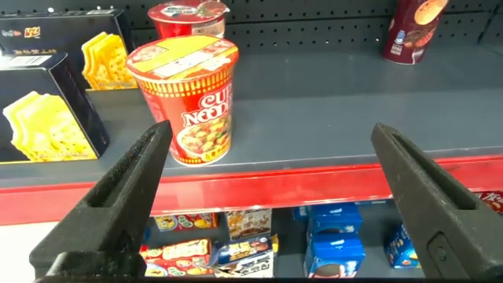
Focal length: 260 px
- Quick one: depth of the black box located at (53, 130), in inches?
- 10.1 in from the camera.
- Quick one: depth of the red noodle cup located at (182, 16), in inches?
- 12.4 in from the camera.
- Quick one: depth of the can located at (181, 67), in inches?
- 8.4 in from the camera.
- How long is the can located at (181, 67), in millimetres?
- 127 mm end to end.
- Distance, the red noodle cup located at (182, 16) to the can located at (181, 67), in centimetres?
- That's roughly 14.0 cm.
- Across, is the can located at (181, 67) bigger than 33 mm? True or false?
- true
